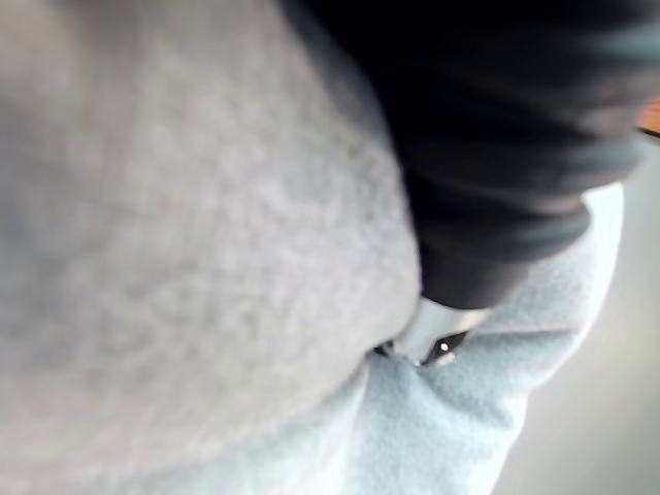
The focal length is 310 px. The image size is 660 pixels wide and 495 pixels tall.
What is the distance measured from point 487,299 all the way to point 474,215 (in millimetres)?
23

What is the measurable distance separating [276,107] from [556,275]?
0.260 feet

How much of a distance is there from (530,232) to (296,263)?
46mm

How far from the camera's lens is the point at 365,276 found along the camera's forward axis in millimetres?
67

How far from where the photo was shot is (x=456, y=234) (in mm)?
64

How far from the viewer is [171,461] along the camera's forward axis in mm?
70

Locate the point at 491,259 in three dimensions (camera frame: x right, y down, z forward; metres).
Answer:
(0.031, 0.000, 0.064)

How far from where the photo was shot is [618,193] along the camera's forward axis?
0.080m

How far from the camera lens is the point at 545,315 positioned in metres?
0.088

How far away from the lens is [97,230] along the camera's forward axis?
0.148ft

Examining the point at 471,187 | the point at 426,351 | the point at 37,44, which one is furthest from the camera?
the point at 426,351

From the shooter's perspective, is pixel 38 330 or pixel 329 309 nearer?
pixel 38 330

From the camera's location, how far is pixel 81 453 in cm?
5.5

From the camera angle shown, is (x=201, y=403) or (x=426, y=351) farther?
(x=426, y=351)

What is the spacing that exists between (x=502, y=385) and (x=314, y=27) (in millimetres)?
106

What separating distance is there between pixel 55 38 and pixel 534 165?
0.070 m

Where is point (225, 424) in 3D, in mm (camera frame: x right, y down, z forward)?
(-25, 36, 68)

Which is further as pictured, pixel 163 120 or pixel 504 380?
pixel 504 380

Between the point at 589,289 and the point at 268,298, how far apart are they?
8.4cm

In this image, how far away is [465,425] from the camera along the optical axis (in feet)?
0.327

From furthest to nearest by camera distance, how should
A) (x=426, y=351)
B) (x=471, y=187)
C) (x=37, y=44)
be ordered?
(x=426, y=351) > (x=471, y=187) > (x=37, y=44)

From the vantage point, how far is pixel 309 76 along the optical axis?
0.171 feet

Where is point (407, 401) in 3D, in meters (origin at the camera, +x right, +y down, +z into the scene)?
(0.021, 0.045, 0.098)
